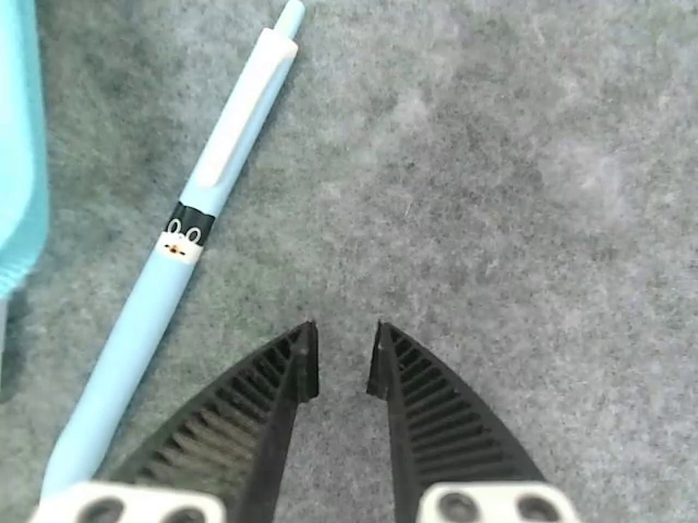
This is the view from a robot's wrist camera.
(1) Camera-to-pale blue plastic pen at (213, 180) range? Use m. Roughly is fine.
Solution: 0.13
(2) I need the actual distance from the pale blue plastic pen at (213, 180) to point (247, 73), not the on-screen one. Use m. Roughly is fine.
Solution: 0.03
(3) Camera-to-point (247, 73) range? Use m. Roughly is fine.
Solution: 0.13
